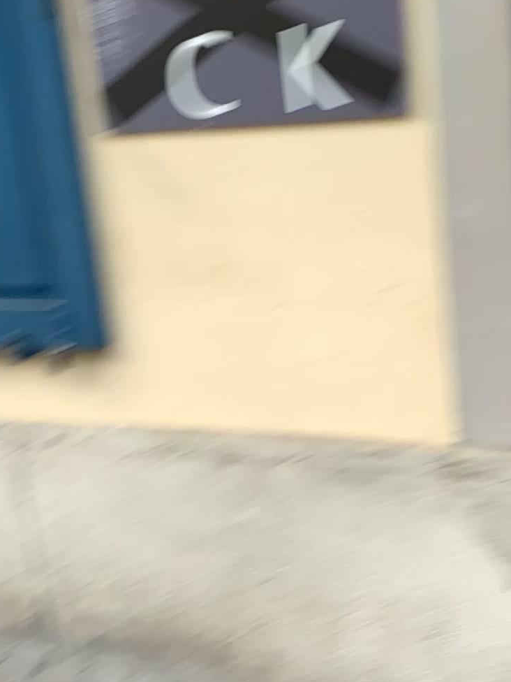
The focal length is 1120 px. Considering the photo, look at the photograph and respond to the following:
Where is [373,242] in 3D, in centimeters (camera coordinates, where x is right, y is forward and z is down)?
(20, 186, -16)

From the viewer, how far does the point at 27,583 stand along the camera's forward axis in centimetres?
245

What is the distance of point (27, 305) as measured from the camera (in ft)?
7.19

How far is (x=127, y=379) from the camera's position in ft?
7.15

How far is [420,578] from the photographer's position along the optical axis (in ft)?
6.53

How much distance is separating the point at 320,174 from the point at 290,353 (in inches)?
12.9

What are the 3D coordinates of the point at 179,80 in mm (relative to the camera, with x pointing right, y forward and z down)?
(-130, 1919, -449)

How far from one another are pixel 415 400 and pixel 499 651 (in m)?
0.47

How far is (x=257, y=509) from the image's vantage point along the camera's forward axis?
2.11 m

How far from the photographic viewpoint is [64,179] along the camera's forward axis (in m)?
2.08

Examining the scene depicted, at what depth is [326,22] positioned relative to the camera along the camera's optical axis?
69.8 inches

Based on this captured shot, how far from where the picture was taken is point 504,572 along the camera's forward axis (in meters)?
1.91

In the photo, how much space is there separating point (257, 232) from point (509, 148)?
1.51ft

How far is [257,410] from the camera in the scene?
206 centimetres

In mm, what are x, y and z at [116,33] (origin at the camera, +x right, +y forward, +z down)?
(-242, 1949, -538)
